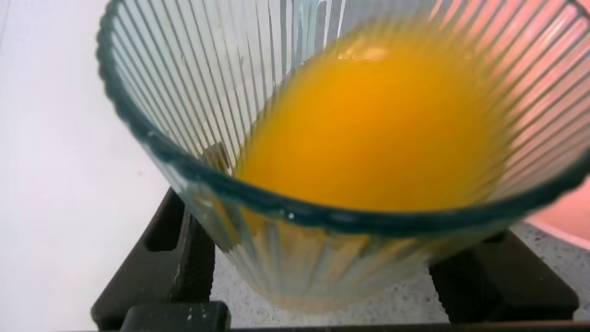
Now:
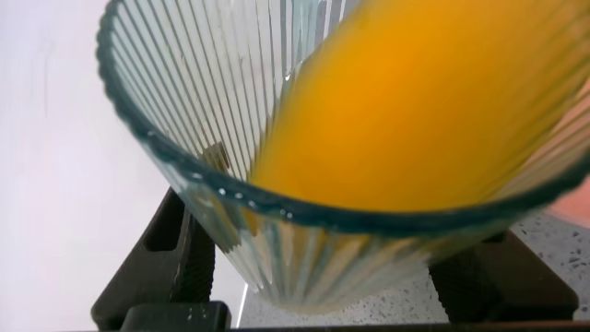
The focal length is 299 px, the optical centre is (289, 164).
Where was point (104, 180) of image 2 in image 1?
[57, 148]
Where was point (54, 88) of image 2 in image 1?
[14, 33]
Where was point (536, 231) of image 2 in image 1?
hidden
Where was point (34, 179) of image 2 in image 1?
out of view
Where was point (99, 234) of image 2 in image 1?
[39, 208]
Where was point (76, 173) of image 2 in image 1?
[23, 135]
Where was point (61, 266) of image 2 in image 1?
out of view
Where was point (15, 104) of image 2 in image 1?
out of view
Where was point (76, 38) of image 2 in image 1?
out of view
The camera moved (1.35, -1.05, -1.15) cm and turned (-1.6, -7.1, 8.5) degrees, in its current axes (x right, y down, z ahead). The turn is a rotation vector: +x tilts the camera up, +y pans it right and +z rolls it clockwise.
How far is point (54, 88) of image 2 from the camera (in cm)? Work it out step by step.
In image 1: (14, 33)
Lens distortion: small
Without the rotation = (14, 33) rotated by (1.6, 7.1, -8.5) degrees = (59, 73)
Shift in y = 73 − 88 = -15 px
Pixels from centre = 73 − 164 = -91 px
Depth = (focal length × move down − pixels from centre × move ahead) / shift = (299 × (-1.05) − (-91) × (-1.15)) / (-15) = (-313.95 − 104.65) / (-15) = -418.6 / (-15) = 27.9 cm
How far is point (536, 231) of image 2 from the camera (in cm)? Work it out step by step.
In image 1: hidden, so can't triangulate
Depth ≈ 16.7 cm
